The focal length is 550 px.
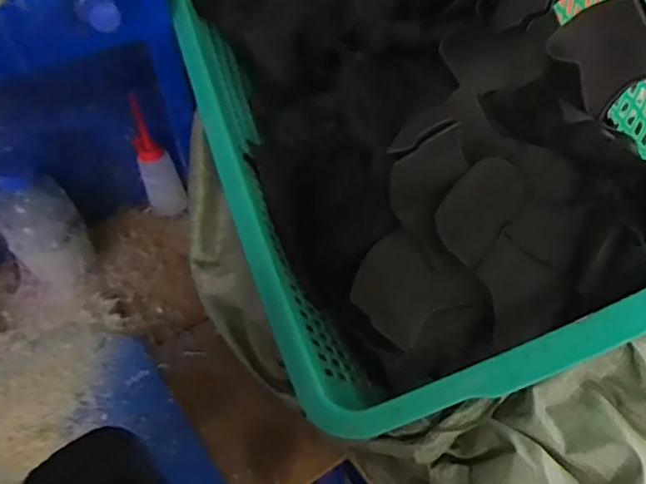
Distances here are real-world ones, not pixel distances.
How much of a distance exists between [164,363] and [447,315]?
34.7cm

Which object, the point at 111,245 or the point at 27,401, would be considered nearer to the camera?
the point at 27,401

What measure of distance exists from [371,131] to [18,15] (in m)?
0.343

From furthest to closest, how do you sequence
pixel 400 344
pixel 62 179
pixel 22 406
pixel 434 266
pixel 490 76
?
pixel 62 179, pixel 22 406, pixel 490 76, pixel 434 266, pixel 400 344

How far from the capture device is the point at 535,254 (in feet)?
1.712

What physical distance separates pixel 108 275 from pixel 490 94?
54.1cm

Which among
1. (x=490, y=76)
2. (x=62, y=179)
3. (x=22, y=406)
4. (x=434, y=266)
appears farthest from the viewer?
(x=62, y=179)

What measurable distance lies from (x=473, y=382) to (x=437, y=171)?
0.633ft

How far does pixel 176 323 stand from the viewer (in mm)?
704

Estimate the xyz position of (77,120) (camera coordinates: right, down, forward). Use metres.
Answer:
(-0.309, -0.153, 0.708)

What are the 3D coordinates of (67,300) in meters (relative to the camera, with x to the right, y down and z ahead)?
(-0.332, 0.076, 0.732)

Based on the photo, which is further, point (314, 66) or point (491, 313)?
point (314, 66)

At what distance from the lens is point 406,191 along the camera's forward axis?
0.486 metres

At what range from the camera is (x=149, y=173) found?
0.769 metres

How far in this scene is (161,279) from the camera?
0.762m

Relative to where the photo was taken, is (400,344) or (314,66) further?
(314,66)

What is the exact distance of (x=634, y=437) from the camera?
51.4 cm

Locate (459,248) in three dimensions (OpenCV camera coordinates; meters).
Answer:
(0.126, 0.006, 0.506)

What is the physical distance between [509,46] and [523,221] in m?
0.181

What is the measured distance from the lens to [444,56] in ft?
1.837

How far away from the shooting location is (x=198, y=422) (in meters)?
0.613

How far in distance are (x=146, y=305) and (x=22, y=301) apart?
6.55 inches

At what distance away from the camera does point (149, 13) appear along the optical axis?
0.565m
